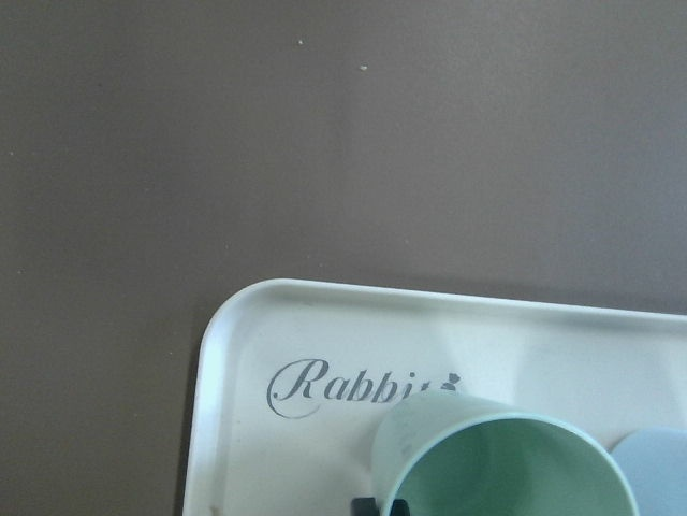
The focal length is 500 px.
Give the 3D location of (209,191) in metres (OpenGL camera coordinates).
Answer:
(-0.061, 0.031, -0.227)

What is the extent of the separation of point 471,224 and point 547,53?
9.4 cm

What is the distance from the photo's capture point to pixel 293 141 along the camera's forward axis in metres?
0.23

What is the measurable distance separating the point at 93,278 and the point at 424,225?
152 millimetres

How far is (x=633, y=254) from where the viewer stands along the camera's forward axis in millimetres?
248

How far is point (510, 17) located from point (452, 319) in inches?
5.92

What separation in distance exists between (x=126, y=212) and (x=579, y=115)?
22.1cm

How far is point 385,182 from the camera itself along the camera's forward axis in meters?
0.23

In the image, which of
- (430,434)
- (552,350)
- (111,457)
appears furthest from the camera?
(552,350)

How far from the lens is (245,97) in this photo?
0.23 m

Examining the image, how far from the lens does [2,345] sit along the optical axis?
216 millimetres

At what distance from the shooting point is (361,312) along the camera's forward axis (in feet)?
0.76

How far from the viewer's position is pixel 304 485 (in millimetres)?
226

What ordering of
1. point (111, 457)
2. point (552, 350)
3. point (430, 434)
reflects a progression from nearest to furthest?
point (430, 434)
point (111, 457)
point (552, 350)

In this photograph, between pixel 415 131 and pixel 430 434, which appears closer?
pixel 430 434

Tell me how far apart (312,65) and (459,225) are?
0.335ft

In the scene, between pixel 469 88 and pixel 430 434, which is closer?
pixel 430 434

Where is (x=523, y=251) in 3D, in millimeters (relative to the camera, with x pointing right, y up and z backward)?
(87, 5, -242)

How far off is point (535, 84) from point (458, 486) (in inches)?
7.63

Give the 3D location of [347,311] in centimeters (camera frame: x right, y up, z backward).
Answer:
(0.1, -2.3, -23.0)

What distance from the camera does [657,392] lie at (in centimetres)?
24.5

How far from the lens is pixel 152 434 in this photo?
0.22 metres
